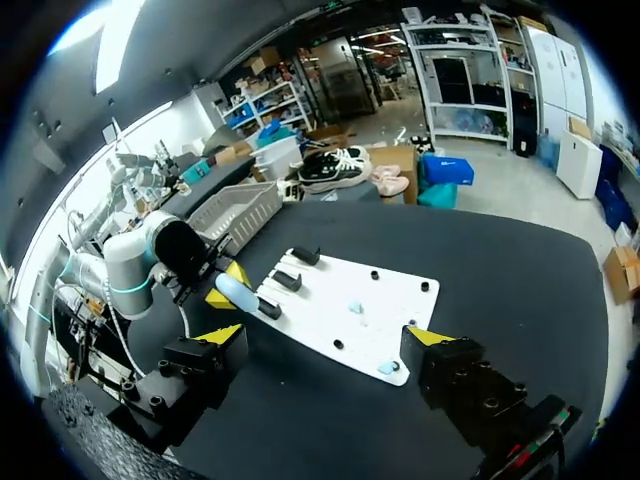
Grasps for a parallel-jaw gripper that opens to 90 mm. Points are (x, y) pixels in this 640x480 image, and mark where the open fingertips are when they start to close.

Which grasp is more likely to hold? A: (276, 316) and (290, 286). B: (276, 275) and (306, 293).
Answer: B

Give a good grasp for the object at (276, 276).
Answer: [[283, 294], [296, 274]]

